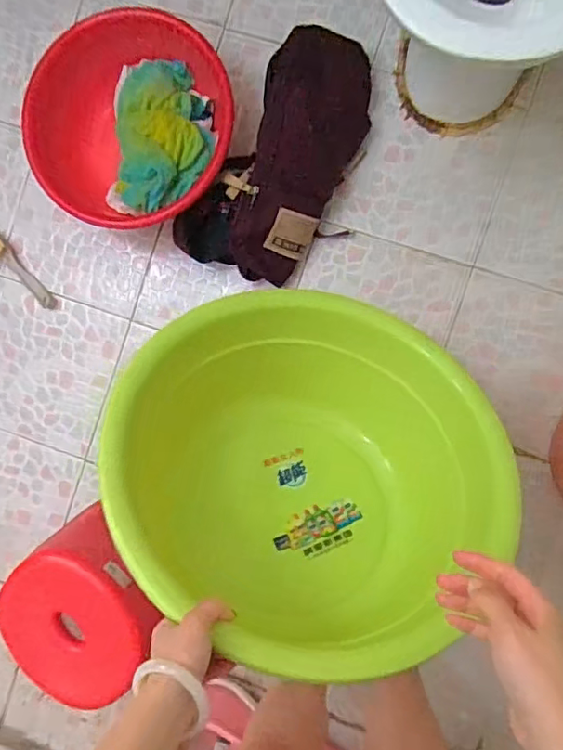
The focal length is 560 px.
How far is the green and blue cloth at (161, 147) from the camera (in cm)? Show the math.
Edge pixels: (161, 59), (149, 215)
Physical size ≈ 28.8 cm
Size in pixels = √((161 - 149)² + (215 - 59)²) = 156 px
Depth = focal length · physical size / size in pixels = 560 · 28.8 / 156 = 103.4 cm
